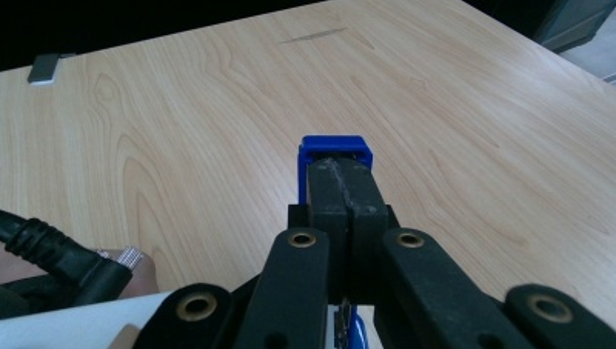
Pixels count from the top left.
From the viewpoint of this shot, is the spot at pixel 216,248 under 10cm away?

nope

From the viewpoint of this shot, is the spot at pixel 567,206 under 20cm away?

nope

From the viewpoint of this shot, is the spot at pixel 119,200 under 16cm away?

nope

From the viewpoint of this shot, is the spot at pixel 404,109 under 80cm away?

yep

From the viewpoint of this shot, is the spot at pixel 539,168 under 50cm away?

yep

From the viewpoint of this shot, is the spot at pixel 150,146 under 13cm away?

nope

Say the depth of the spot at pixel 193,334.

Approximately 5.2cm.

